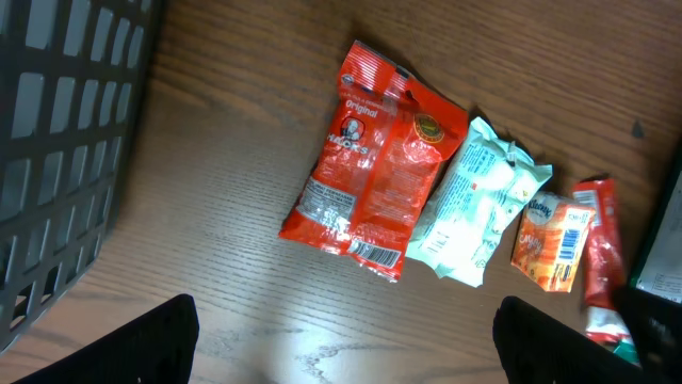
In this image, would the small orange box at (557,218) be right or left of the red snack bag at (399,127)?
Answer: right
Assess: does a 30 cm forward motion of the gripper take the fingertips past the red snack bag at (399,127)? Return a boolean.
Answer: true
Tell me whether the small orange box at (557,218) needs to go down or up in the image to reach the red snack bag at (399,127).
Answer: up
